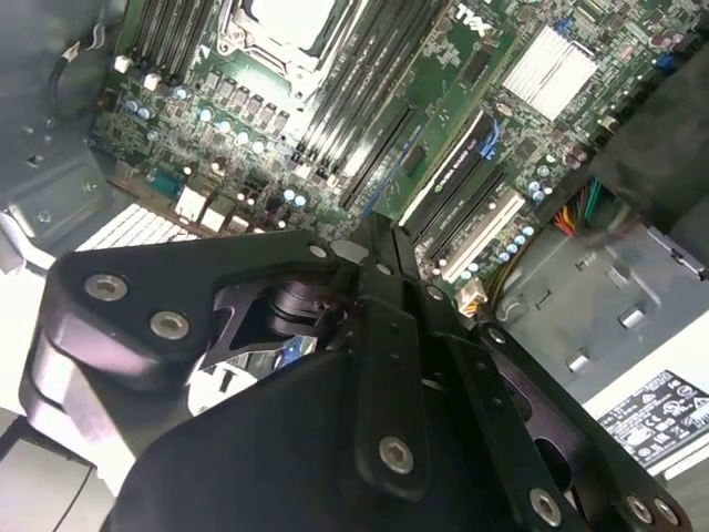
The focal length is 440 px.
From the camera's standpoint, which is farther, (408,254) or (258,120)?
(258,120)

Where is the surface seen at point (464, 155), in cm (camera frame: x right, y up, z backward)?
(7.9, 7.5, -31.0)

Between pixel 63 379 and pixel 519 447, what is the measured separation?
0.080m

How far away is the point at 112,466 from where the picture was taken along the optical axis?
0.222 feet

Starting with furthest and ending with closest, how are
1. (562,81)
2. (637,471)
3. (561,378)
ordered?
(562,81)
(561,378)
(637,471)

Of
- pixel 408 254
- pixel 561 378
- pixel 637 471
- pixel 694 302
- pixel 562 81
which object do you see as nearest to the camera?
pixel 637 471

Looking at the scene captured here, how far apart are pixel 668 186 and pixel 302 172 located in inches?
8.80

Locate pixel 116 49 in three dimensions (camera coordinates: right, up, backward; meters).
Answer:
(-0.157, 0.142, -0.289)

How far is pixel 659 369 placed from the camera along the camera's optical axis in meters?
0.218

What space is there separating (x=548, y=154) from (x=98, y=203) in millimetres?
307

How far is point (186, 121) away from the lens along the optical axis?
0.312 meters

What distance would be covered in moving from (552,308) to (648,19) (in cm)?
18.8

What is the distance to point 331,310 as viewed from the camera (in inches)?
4.65

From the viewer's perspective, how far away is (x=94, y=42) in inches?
10.48

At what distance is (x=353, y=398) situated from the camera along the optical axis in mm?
75

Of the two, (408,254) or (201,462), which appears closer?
(201,462)

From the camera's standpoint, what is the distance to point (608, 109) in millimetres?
293

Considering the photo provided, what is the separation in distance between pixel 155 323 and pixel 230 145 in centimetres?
27.1

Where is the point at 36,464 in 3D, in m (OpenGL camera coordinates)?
(-1.093, -0.697, -1.496)

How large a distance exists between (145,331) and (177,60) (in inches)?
10.93

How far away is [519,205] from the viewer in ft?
1.035

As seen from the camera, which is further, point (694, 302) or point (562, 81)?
point (562, 81)

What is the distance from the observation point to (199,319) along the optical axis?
78 millimetres
